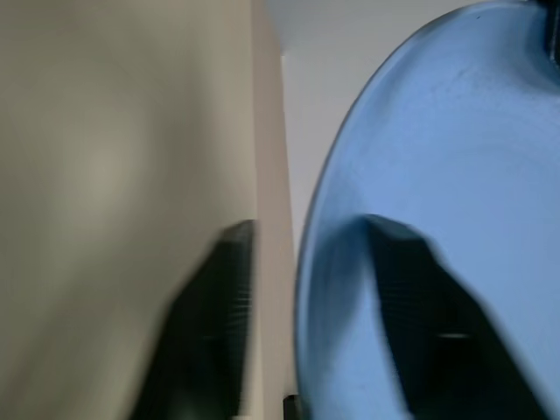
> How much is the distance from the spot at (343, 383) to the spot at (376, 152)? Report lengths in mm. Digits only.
68
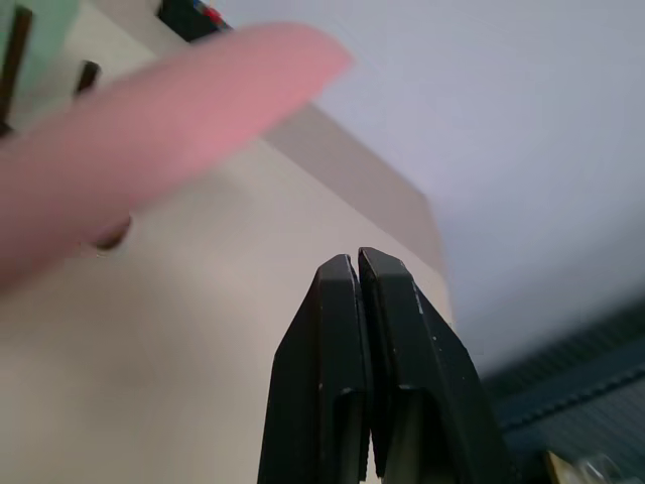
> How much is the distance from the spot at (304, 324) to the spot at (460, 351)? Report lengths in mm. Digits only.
27
